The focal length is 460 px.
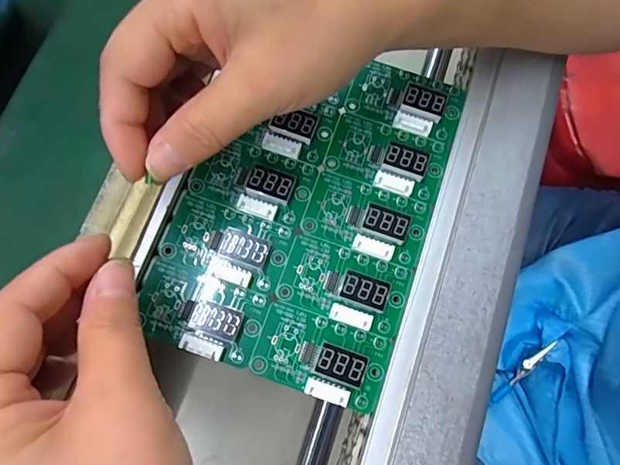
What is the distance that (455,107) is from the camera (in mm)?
256

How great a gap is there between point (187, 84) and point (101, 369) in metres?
0.132

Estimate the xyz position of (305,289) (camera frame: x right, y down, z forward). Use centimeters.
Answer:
(-0.2, 2.8, 22.8)

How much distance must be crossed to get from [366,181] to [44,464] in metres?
0.182

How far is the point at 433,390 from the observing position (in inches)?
8.18

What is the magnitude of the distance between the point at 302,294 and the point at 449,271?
73 millimetres

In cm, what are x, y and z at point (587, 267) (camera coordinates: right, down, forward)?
(21.5, 2.7, 35.5)

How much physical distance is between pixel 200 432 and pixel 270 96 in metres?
0.240

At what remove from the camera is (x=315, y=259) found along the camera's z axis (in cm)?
23.3

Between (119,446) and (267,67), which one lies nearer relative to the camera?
(119,446)

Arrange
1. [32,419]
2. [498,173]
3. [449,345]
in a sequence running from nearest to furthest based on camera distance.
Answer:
[32,419] → [449,345] → [498,173]

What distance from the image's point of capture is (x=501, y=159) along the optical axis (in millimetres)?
238

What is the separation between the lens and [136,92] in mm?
170

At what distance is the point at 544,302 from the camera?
1.187 feet

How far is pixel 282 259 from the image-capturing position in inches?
9.14

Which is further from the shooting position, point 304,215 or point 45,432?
point 304,215

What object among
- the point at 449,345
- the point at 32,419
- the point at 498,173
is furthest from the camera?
the point at 498,173

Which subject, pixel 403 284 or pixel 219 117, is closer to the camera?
pixel 219 117

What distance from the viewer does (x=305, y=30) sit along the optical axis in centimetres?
16.0

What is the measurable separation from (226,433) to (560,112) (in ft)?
1.872

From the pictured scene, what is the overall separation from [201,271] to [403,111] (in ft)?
0.449

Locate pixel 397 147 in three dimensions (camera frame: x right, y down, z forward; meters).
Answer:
(0.046, -0.045, 0.241)

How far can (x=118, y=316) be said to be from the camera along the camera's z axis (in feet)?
0.532
